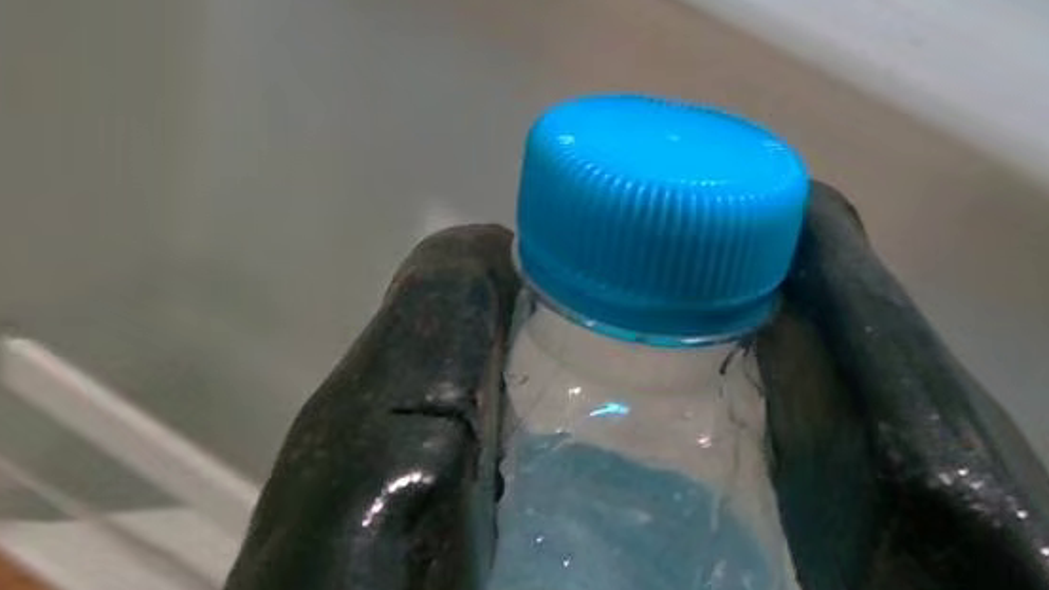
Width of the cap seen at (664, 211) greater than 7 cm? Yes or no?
No.
